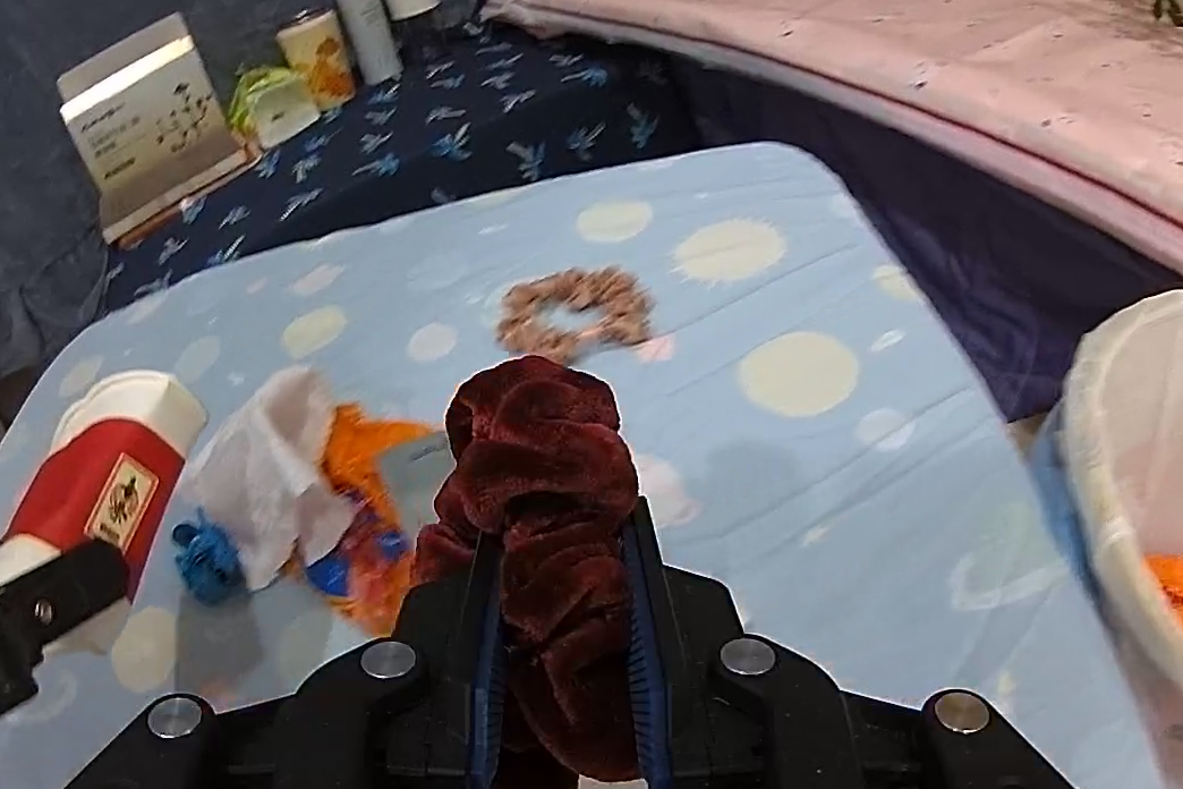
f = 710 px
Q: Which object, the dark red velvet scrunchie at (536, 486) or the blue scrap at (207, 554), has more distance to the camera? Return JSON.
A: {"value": "blue scrap"}
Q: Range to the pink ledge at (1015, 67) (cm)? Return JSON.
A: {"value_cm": 43.0}
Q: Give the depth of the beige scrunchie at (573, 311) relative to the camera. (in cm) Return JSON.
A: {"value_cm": 37.4}
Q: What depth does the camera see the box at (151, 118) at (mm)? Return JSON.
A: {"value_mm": 799}
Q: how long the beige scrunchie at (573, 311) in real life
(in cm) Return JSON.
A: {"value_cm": 8.1}
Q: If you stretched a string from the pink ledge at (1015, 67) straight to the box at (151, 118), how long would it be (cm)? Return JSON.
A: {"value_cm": 99.0}
